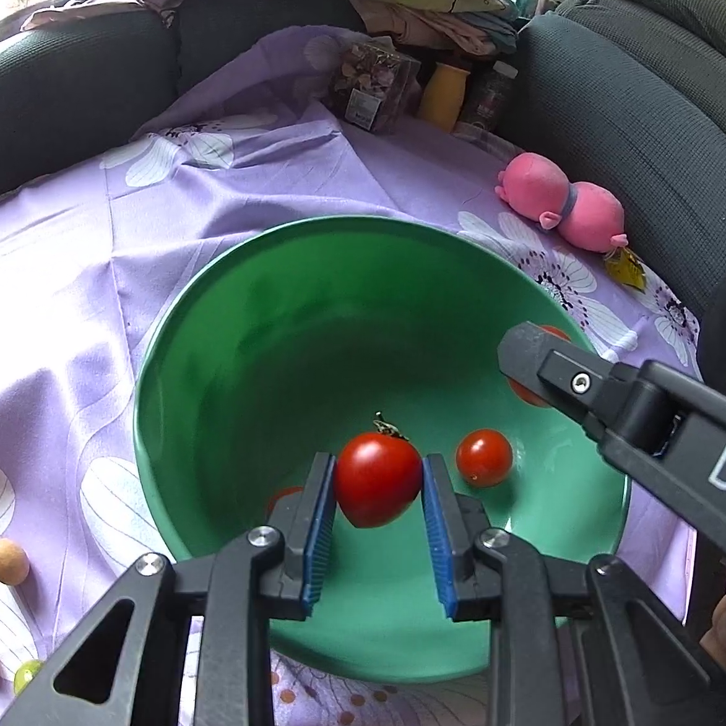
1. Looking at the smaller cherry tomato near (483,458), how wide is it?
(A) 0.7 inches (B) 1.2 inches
(B)
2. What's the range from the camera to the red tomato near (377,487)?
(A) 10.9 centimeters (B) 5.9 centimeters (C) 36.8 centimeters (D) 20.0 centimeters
(A)
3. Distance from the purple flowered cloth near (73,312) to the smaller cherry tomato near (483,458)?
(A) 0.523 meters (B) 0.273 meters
(B)
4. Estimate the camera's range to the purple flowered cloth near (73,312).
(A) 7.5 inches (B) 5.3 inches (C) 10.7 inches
(A)
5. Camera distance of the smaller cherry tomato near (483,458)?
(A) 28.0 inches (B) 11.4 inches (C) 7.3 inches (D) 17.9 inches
(C)
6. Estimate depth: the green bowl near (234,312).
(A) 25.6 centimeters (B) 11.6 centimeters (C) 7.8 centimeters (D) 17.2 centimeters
(D)
